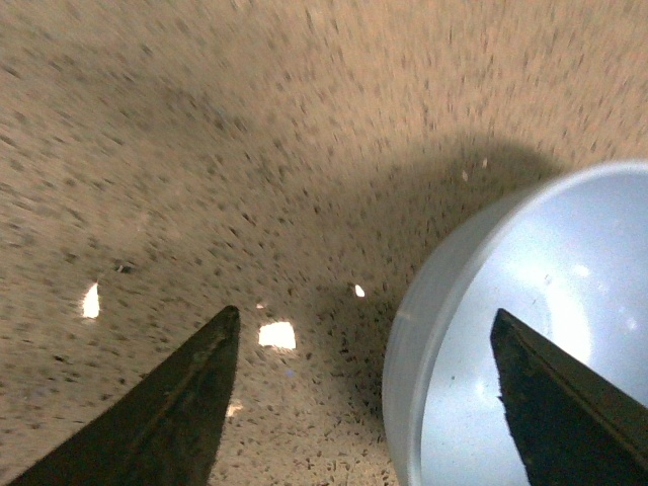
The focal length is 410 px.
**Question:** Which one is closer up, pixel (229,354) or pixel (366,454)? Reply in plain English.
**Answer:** Pixel (229,354) is closer.

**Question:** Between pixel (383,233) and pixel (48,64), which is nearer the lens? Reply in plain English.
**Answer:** Pixel (48,64) is closer to the camera.

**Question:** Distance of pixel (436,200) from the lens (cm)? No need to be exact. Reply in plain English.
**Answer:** Its depth is about 15 centimeters.

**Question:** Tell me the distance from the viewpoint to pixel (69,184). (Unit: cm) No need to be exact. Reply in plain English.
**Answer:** 11 centimeters or so.

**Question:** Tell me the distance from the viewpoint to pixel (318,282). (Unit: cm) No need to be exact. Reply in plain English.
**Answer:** I'd estimate 14 centimeters.

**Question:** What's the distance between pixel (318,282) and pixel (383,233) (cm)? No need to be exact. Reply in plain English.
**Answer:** About 3 centimeters.

